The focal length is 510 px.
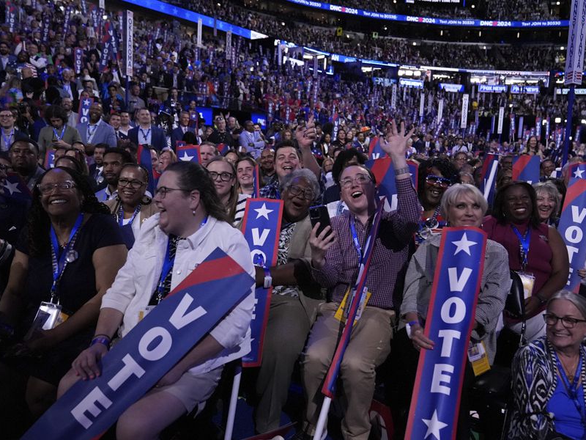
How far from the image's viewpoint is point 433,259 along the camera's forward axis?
3.04 meters

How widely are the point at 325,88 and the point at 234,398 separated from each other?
29.7 m

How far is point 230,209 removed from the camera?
402 centimetres

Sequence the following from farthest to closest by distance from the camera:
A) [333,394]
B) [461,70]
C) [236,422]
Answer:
[461,70] → [236,422] → [333,394]

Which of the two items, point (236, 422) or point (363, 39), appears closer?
point (236, 422)

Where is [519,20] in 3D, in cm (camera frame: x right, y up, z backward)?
(2236, 1969, -4990)

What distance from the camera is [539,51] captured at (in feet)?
163

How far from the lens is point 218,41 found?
97.3 ft

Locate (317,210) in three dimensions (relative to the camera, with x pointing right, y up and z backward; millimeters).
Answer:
(164, 66, -3404)

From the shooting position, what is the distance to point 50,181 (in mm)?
2899

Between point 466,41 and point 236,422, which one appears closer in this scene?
point 236,422

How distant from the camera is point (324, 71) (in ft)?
120

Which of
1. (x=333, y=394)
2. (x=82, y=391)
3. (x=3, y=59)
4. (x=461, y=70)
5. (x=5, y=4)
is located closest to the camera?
(x=82, y=391)

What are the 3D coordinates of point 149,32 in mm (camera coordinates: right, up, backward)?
(-6326, 8230, -22509)

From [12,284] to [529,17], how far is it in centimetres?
5714

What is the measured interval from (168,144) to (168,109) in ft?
10.1

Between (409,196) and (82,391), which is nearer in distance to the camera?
(82,391)

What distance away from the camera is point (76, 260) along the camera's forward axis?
2.84 meters

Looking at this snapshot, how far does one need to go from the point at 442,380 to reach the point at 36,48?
1216 cm

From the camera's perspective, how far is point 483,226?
12.6ft

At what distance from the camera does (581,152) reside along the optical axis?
1456 centimetres

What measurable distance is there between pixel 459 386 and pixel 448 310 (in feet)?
1.22

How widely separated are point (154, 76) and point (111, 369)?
49.8 ft
